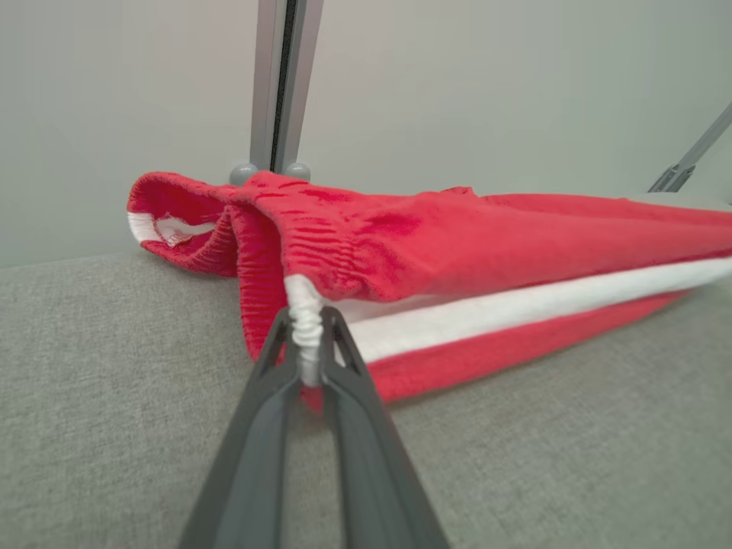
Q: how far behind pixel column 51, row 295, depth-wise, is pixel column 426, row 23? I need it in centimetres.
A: 31.0 centimeters.
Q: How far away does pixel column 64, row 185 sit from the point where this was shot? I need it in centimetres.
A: 38.3 centimeters.
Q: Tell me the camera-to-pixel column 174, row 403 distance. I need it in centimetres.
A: 12.1 centimeters.
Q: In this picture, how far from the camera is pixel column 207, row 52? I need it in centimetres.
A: 36.6 centimeters.
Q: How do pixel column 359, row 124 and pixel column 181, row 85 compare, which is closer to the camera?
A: Pixel column 181, row 85.
